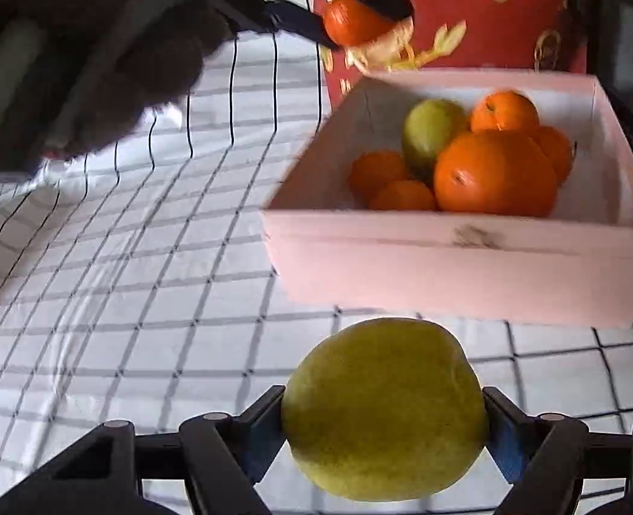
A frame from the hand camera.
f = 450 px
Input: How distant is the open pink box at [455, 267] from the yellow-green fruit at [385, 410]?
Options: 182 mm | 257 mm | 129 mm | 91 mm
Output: 129 mm
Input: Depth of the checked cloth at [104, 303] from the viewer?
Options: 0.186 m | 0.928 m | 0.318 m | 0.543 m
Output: 0.318 m
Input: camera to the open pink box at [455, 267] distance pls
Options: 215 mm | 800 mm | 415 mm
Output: 215 mm
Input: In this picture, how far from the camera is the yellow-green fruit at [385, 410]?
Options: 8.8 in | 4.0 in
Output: 4.0 in
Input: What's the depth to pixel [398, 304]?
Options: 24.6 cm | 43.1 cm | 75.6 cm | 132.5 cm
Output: 24.6 cm
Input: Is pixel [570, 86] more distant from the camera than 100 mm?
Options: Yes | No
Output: Yes
